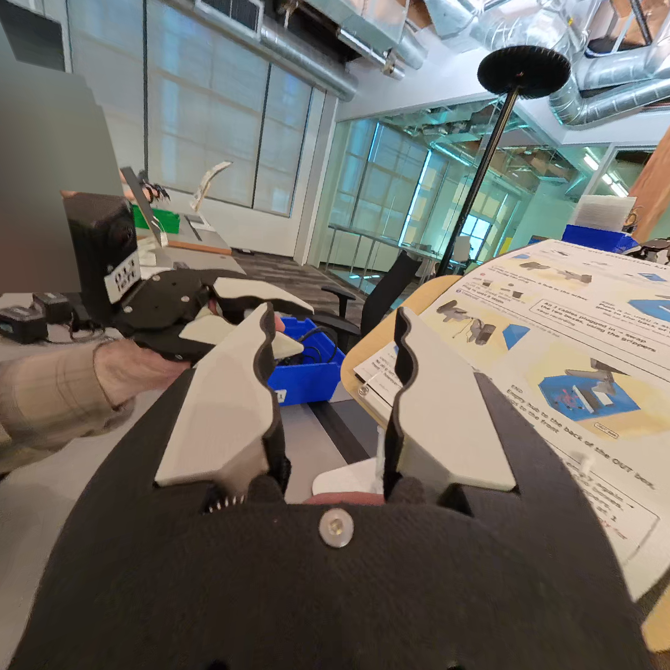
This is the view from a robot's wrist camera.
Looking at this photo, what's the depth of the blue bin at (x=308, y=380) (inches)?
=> about 20.7 in
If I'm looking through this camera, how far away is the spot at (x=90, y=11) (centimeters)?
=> about 315.4 cm
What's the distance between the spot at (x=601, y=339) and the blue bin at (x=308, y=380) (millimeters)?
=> about 409 mm
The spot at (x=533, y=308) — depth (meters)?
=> about 0.334 m
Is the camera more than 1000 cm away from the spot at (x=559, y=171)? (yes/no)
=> no
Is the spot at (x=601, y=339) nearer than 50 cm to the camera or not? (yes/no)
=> yes
